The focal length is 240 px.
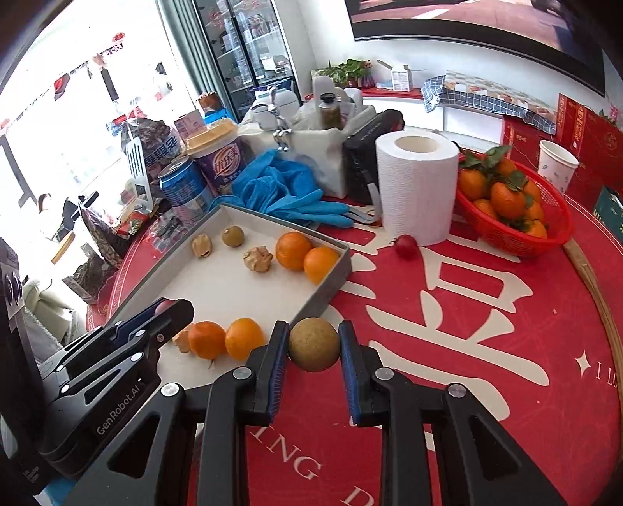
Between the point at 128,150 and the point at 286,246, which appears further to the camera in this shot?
the point at 128,150

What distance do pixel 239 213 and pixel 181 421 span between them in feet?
0.888

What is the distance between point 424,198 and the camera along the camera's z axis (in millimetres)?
189

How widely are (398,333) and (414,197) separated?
117 millimetres

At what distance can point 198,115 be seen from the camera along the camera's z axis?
0.948 ft

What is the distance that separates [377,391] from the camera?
0.073 meters

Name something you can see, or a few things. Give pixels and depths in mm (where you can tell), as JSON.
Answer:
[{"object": "white paper roll", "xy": [417, 191], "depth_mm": 185}, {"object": "wooden strip", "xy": [600, 296]}, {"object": "brown longan", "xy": [314, 345], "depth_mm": 101}]

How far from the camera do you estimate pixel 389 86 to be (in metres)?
1.293

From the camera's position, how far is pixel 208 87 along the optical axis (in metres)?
1.716

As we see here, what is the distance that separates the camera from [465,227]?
0.234 metres

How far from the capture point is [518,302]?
0.162 m

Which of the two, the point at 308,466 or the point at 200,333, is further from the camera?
the point at 200,333

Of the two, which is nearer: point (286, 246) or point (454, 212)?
point (286, 246)

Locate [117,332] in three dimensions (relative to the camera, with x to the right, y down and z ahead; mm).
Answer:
(-134, 45, 118)

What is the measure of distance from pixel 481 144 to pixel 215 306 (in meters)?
1.621

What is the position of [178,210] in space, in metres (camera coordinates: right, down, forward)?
(-0.192, -0.079, 0.293)

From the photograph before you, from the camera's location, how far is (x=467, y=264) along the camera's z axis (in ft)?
0.666

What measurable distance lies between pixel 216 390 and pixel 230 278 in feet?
0.664
